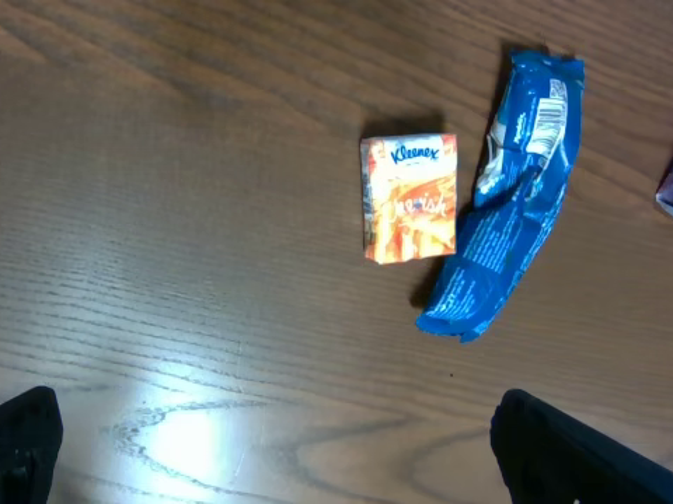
How far apart sideways are the gripper tips and the small orange tissue pack near (x=411, y=198), and in what direction? 8.1cm right
Give the depth of the blue wrapper near (x=509, y=189) relative to the camera. approx. 28.6cm
depth of the small orange tissue pack near (x=411, y=198) approx. 26.7cm
Can you see if the blue wrapper near (x=509, y=189) is left of the fingertips? no
